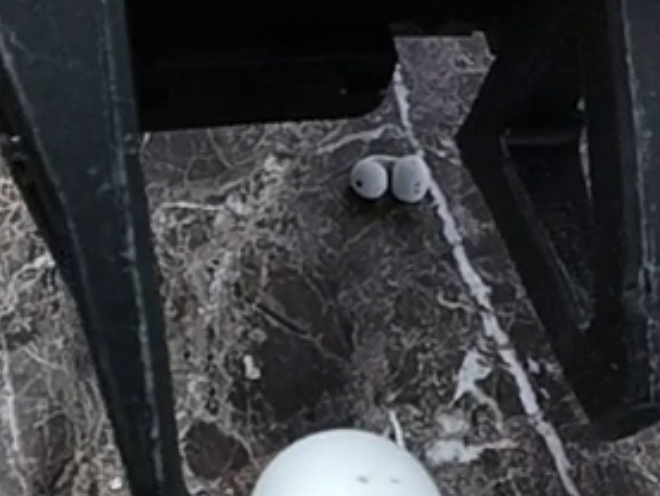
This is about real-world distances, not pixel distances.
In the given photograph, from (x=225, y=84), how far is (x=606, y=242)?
7.1cm

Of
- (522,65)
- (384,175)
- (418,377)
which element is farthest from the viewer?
(384,175)

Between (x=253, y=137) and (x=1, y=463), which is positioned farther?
(x=253, y=137)

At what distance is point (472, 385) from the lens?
0.776ft

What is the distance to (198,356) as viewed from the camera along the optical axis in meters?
0.222

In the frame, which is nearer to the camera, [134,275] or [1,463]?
[134,275]

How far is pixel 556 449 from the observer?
8.97 inches

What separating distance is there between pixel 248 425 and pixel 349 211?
0.302 feet

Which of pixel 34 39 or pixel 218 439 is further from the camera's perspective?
pixel 218 439

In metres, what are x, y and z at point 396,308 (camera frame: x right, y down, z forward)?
(0.021, 0.019, 0.251)

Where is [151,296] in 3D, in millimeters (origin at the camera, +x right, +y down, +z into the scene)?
(-19, 5, 85)

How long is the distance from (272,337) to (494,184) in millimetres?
106

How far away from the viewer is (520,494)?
0.214 meters

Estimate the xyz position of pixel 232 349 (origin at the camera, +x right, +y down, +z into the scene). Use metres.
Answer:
(-0.027, 0.028, 0.226)

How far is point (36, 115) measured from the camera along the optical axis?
0.274 ft

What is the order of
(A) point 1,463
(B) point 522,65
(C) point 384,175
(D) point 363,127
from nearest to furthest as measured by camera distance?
(B) point 522,65 → (A) point 1,463 → (C) point 384,175 → (D) point 363,127

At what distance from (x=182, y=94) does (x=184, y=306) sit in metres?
0.102

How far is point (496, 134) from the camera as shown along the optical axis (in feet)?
0.469

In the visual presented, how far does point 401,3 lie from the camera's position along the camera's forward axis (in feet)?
0.446

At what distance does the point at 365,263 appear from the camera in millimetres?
261

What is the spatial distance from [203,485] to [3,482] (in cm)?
5.0

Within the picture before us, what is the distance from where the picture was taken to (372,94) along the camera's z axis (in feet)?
0.492
